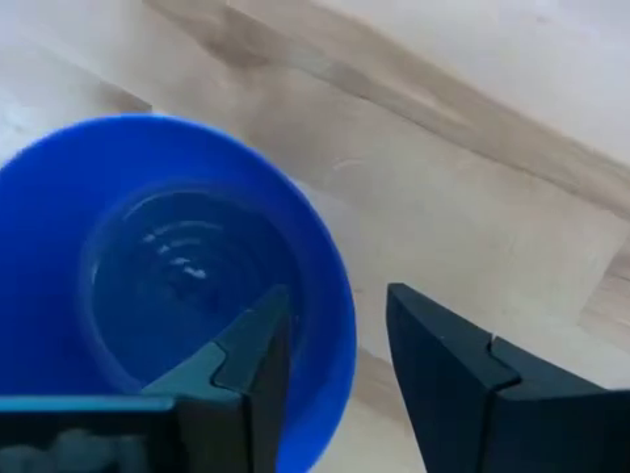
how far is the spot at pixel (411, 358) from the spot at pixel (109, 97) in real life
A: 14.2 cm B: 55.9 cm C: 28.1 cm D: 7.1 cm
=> A: 14.2 cm
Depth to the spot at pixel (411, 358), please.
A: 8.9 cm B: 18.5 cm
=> A: 8.9 cm
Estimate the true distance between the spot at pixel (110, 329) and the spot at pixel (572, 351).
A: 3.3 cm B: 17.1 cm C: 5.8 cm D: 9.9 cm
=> B: 17.1 cm
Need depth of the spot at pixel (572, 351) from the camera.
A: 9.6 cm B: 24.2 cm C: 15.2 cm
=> C: 15.2 cm
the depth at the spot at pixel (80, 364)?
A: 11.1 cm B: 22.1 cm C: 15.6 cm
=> C: 15.6 cm
